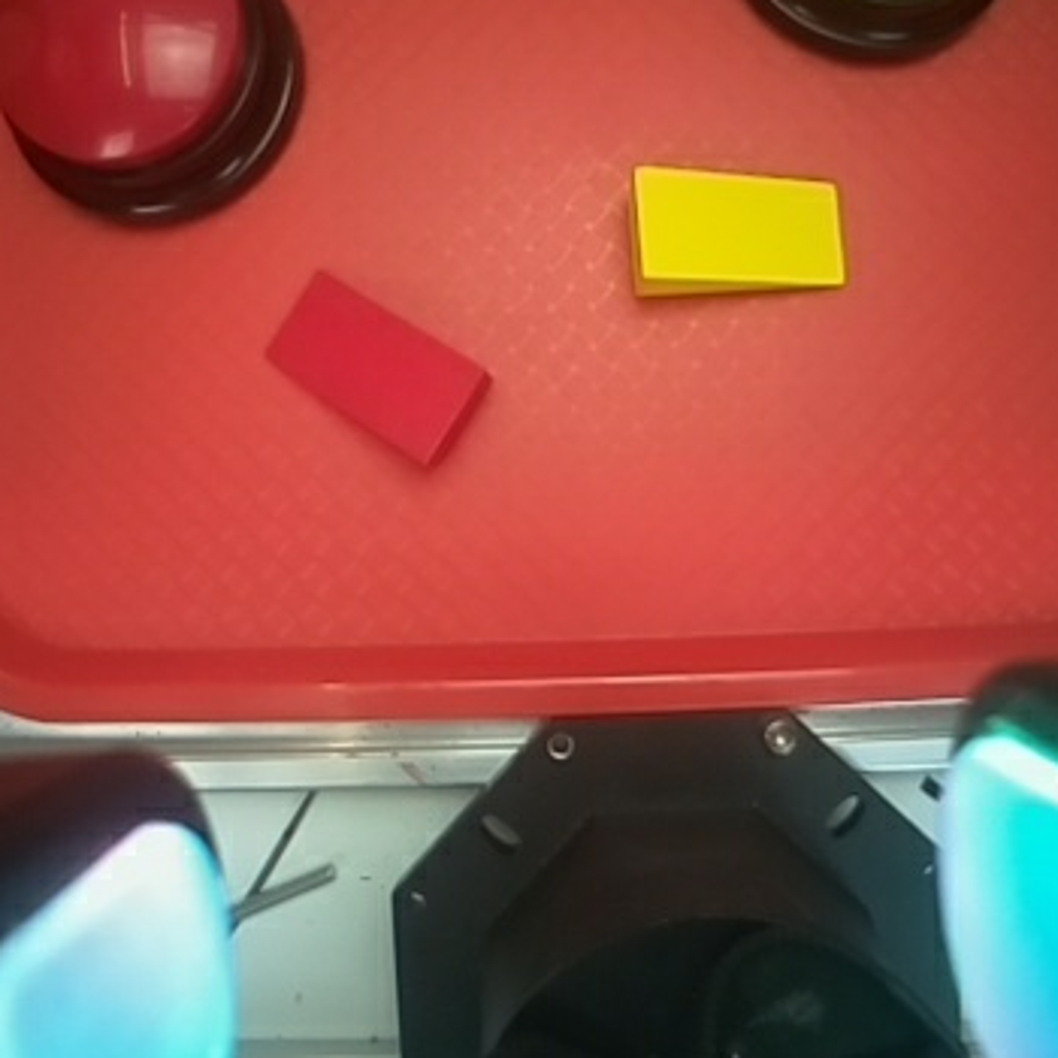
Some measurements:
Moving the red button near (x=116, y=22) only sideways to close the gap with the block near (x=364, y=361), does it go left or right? right
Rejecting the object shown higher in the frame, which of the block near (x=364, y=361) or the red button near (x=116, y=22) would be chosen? the block
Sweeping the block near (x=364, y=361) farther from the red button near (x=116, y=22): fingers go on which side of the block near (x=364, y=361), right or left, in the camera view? left
